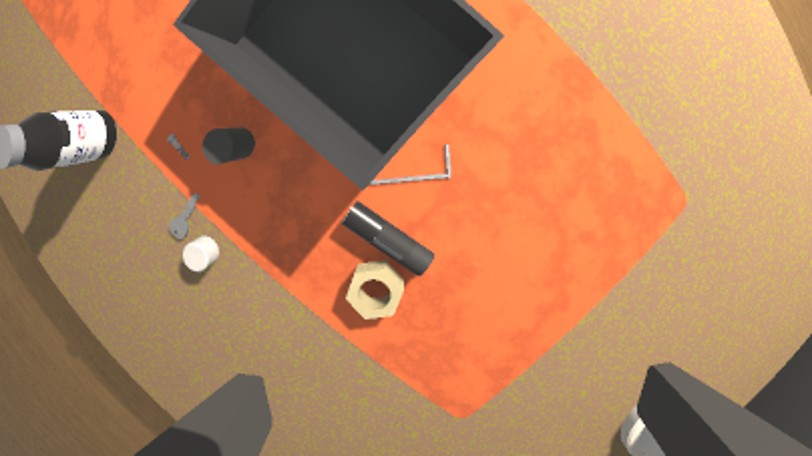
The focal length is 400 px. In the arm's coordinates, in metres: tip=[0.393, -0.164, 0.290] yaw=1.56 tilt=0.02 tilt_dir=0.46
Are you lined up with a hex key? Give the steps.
Hex key: pixel (421, 177)
Spot straight below the gripper: (428, 205)
Gap right in the image ≈ -0.006 m
Gap up in the image ≈ 0.022 m
Image right, in the arm's axes = (cos(yaw), sin(yaw)) = (cos(1.56), sin(1.56)) = (0.011, 1.000)
Image up, in the arm's axes = (-sin(yaw), cos(yaw)) = (-1.000, 0.011)
Move = gap right * image right + gap up * image up = -0.006 * (0.011, 1.000) + 0.022 * (-1.000, 0.011) = (-0.022, -0.006) m
New position = tip + move = (0.393, -0.164) + (-0.022, -0.006) = (0.371, -0.170) m
Distance to move = sqrt((-0.022)^2 + (-0.006)^2) = 0.023 m
Lined up (within 0.02 m)? 0.023 >= 0.02, so no
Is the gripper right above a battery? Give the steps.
Battery: pixel (388, 238)
Spot straight below the gripper: (428, 205)
Gap right in the image ≈ -0.029 m
Gap up in the image ≈ -0.019 m
Image right, in the arm's axes = (cos(yaw), sin(yaw)) = (cos(1.56), sin(1.56)) = (0.011, 1.000)
Image up, in the arm's axes = (-sin(yaw), cos(yaw)) = (-1.000, 0.011)
Move = gap right * image right + gap up * image up = -0.029 * (0.011, 1.000) + (-0.019) * (-1.000, 0.011) = (0.019, -0.029) m
New position = tip + move = (0.393, -0.164) + (0.019, -0.029) = (0.412, -0.193) m
Distance to move = sqrt(0.019^2 + (-0.029)^2) = 0.035 m
Lined up (within 0.02 m)? 0.035 >= 0.02, so no
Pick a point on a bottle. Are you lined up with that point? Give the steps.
Bottle: pixel (55, 139)
Spot straight below the gripper: (428, 205)
Gap right in the image ≈ -0.275 m
Gap up in the image ≈ 0.071 m
Image right, in the arm's axes = (cos(yaw), sin(yaw)) = (cos(1.56), sin(1.56)) = (0.011, 1.000)
Image up, in the arm's axes = (-sin(yaw), cos(yaw)) = (-1.000, 0.011)
Move = gap right * image right + gap up * image up = -0.275 * (0.011, 1.000) + 0.071 * (-1.000, 0.011) = (-0.074, -0.274) m
New position = tip + move = (0.393, -0.164) + (-0.074, -0.274) = (0.319, -0.438) m
Distance to move = sqrt((-0.074)^2 + (-0.274)^2) = 0.284 m
Lined up (within 0.02 m)? 0.284 >= 0.02, so no
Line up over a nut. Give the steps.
Nut: pixel (372, 304)
Spot straight below the gripper: (428, 205)
Gap right in the image ≈ -0.043 m
Gap up in the image ≈ -0.075 m
Image right, in the arm's axes = (cos(yaw), sin(yaw)) = (cos(1.56), sin(1.56)) = (0.011, 1.000)
Image up, in the arm's axes = (-sin(yaw), cos(yaw)) = (-1.000, 0.011)
Move = gap right * image right + gap up * image up = -0.043 * (0.011, 1.000) + (-0.075) * (-1.000, 0.011) = (0.075, -0.044) m
New position = tip + move = (0.393, -0.164) + (0.075, -0.044) = (0.468, -0.208) m
Distance to move = sqrt(0.075^2 + (-0.044)^2) = 0.087 m
Lined up to begin with (within 0.02 m)? 0.087 >= 0.02, so no
